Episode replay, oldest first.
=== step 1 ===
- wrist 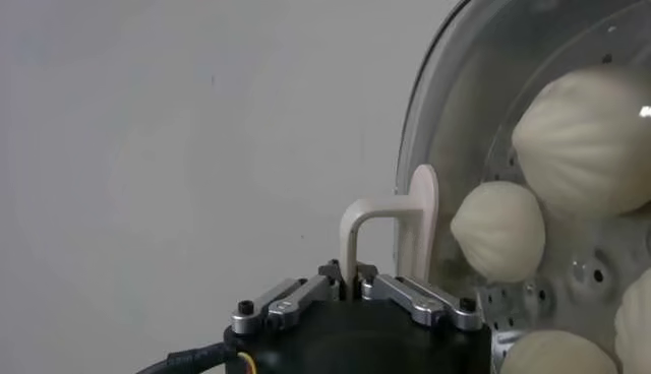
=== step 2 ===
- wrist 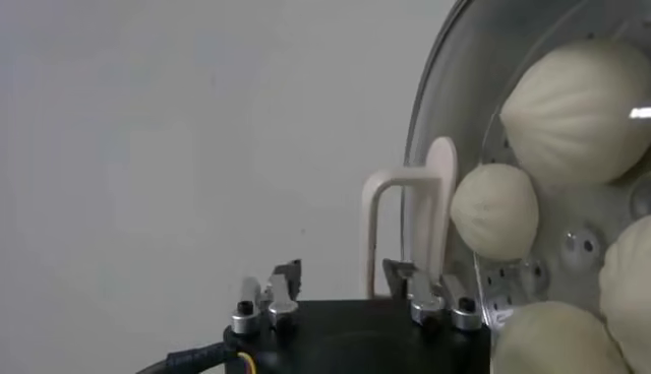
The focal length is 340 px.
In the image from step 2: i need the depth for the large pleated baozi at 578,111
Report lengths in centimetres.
15.9 cm

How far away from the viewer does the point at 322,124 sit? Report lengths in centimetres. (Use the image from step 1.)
47.3 cm

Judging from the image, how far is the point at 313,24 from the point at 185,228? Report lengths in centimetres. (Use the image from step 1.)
34.3 cm

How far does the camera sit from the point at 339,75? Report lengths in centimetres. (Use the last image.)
46.8 cm

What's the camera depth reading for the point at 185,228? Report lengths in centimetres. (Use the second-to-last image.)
50.0 cm

